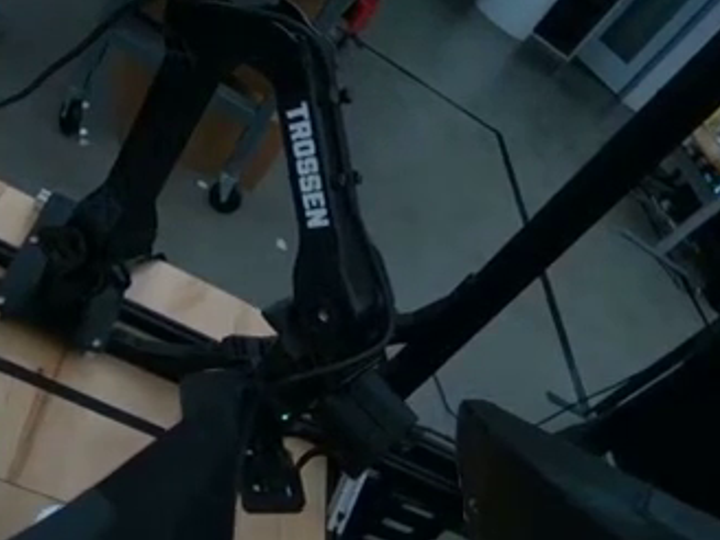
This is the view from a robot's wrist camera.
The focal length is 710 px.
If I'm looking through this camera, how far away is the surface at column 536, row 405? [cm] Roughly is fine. It's roughly 317 centimetres from the lens.
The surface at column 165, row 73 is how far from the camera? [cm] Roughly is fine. Maybe 58 centimetres.
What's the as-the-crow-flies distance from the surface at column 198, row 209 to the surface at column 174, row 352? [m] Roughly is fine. They're about 2.01 metres apart.
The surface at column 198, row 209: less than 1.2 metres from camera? nope
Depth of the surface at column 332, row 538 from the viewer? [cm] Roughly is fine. That's 78 centimetres.
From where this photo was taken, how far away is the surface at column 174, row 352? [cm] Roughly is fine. 78 centimetres or so.
